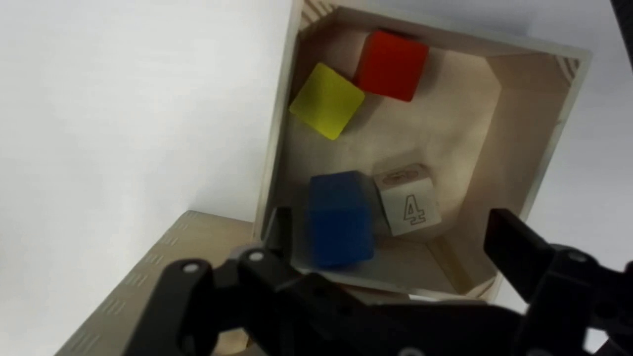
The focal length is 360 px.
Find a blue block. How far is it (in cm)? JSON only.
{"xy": [341, 222], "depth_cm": 18.2}
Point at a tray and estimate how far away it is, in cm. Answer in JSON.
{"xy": [514, 143], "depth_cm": 19.6}
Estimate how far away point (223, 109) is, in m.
0.22
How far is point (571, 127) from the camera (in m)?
0.23
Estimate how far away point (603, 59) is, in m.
0.22
